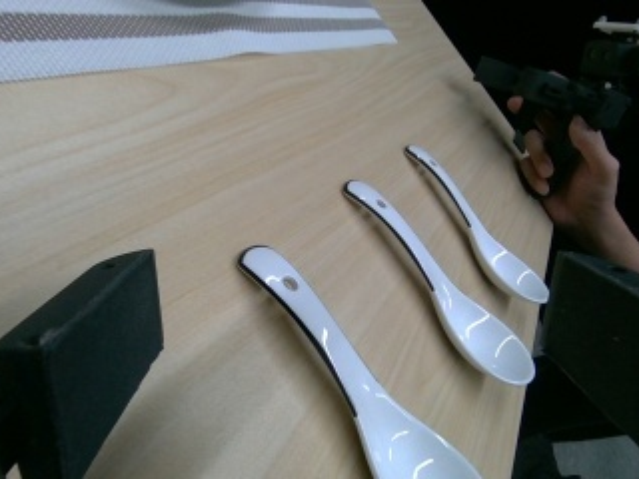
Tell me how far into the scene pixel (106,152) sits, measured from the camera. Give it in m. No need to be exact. Approximately 0.14 metres
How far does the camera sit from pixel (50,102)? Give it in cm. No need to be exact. Approximately 14 centimetres
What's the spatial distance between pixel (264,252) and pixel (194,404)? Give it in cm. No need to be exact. Approximately 6 centimetres
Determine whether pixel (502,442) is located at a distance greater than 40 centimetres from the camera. No
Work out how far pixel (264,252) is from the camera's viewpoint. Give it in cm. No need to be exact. Approximately 16 centimetres
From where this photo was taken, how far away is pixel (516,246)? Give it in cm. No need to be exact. Approximately 35 centimetres
